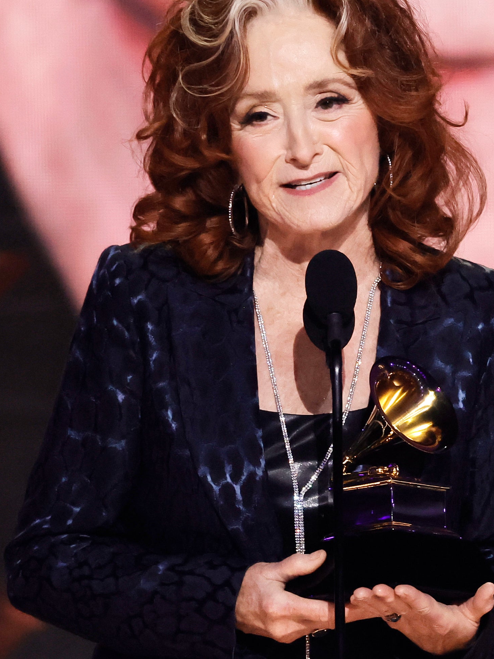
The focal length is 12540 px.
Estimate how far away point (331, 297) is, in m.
10.572
